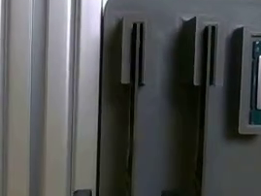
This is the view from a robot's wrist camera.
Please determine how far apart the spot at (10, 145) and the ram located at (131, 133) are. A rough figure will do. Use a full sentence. distance from the spot at (10, 145) to the ram located at (131, 133) is roughly 73mm
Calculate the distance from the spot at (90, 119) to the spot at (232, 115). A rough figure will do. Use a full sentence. As the crow flies, the spot at (90, 119) to the spot at (232, 115) is 81mm.
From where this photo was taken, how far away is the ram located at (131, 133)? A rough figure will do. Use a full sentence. From the look of it, the ram located at (131, 133) is 208mm from the camera.
